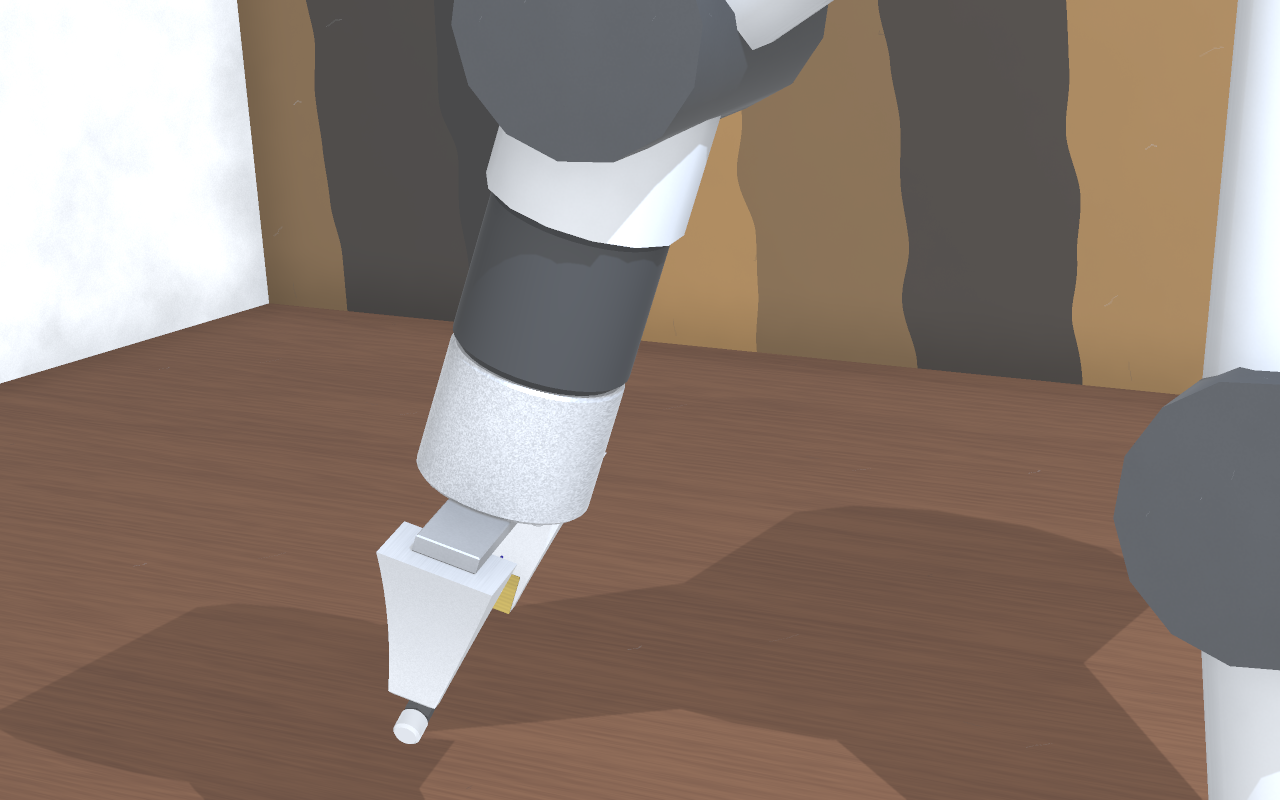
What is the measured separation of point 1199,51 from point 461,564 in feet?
2.535

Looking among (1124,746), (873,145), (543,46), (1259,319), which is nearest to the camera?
(1259,319)

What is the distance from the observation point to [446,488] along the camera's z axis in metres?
1.209

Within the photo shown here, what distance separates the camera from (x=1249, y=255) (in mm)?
1061

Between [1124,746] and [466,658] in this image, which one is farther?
[466,658]

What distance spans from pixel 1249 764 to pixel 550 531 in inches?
11.24

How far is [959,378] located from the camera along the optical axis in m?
1.965

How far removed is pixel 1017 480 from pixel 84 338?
67.1 cm

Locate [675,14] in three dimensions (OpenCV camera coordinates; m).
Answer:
(0.011, -0.115, 1.113)

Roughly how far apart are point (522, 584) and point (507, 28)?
0.231 meters

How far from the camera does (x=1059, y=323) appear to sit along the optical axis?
75.95 inches

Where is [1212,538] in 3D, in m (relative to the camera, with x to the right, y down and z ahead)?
(0.164, 0.040, 1.068)

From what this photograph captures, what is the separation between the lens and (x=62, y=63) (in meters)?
2.158

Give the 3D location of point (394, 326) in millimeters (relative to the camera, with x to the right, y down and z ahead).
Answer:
(-146, -44, 2208)

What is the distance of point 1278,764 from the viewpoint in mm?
1091

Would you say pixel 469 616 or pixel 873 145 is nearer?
pixel 469 616

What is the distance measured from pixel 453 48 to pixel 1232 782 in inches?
44.69

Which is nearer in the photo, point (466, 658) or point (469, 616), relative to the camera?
point (469, 616)

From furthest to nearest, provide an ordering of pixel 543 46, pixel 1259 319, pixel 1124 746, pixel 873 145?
pixel 873 145, pixel 1124 746, pixel 543 46, pixel 1259 319

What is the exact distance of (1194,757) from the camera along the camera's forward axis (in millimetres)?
1360

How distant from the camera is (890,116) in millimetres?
1968

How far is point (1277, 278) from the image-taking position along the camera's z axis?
3.460 ft

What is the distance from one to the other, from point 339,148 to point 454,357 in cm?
104.7
